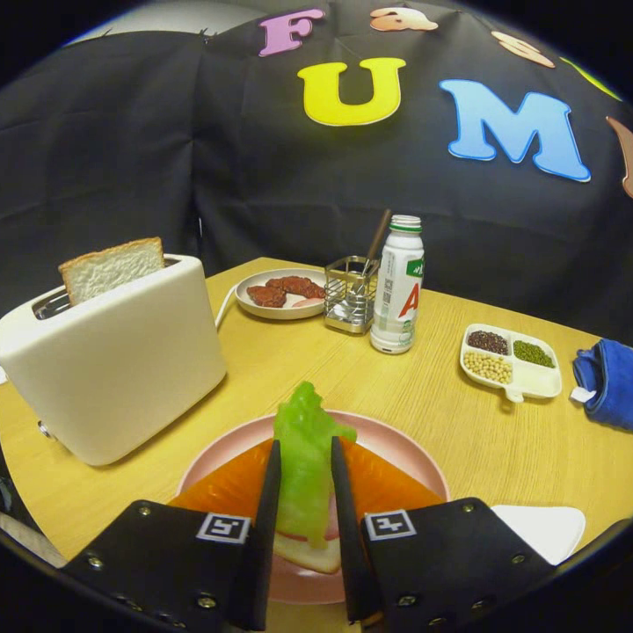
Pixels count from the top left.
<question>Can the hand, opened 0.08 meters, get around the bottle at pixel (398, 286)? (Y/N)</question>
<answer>Y</answer>
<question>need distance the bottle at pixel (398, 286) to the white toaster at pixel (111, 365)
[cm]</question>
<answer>Looks like 32.6 centimeters.</answer>
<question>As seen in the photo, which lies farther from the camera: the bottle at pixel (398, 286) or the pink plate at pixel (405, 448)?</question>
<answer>The bottle, I'd say.</answer>
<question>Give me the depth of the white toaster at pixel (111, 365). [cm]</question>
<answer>Roughly 20.4 centimeters from the viewpoint.</answer>
